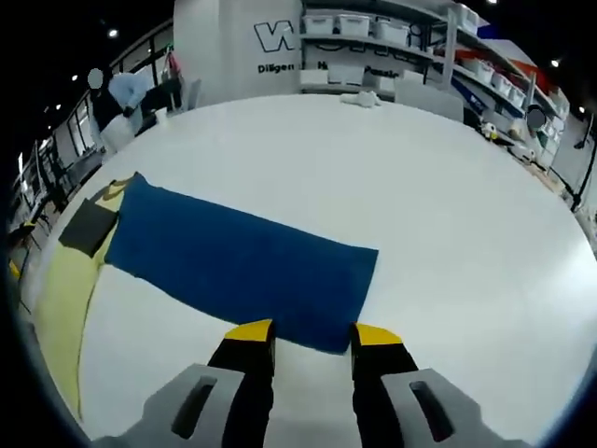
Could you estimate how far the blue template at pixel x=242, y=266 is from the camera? 15.3 centimetres
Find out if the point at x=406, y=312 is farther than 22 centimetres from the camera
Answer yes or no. no
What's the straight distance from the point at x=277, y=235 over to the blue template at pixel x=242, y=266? 4.2 centimetres
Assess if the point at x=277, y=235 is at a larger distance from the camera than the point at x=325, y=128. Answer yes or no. no
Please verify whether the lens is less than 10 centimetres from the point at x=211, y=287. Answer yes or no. no
